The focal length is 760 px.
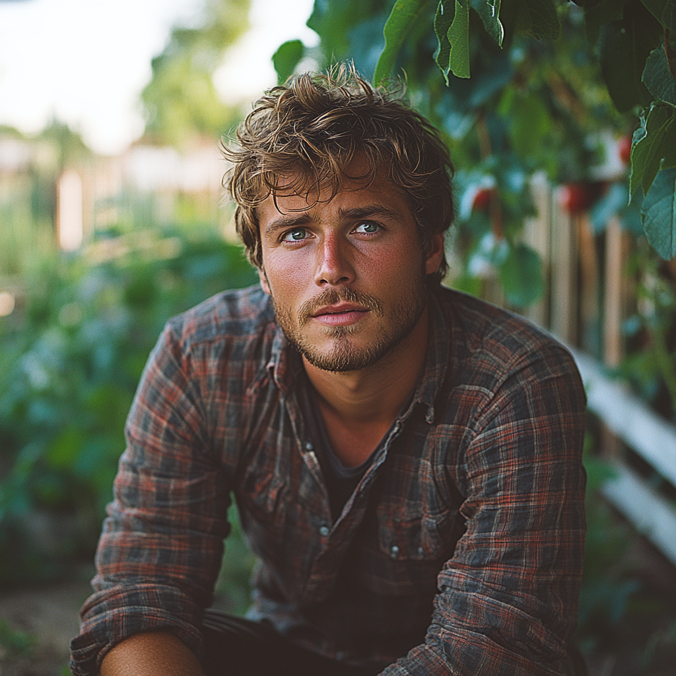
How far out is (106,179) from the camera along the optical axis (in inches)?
281

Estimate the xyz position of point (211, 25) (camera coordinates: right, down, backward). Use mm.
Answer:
(-2521, -6233, -15102)

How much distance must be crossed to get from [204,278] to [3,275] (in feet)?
7.81

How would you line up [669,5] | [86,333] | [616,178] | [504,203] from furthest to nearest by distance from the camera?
[86,333] > [616,178] > [504,203] > [669,5]

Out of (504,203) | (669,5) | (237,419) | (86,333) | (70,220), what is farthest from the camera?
(70,220)

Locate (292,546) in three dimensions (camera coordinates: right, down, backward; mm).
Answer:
(-96, 436, -1584)

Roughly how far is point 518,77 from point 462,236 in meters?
1.20

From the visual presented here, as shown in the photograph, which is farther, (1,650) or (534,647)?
(1,650)

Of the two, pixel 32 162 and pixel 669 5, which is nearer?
pixel 669 5

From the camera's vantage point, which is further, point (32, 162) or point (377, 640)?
point (32, 162)

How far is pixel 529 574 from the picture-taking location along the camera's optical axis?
127cm

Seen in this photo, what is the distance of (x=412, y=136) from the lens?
149 centimetres

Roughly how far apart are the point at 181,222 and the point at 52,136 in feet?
9.92

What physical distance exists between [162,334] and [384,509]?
61cm

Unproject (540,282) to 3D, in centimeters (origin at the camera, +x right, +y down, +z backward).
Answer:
(52, -14, -196)

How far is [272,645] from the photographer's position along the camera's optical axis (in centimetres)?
165

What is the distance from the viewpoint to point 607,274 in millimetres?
3404

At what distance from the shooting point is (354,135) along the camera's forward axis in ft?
4.62

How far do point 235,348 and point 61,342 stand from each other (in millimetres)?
2320

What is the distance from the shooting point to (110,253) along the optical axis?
4406 mm

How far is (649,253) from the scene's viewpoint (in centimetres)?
247

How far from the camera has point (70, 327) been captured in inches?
146

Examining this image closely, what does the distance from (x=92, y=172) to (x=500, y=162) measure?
5904 millimetres
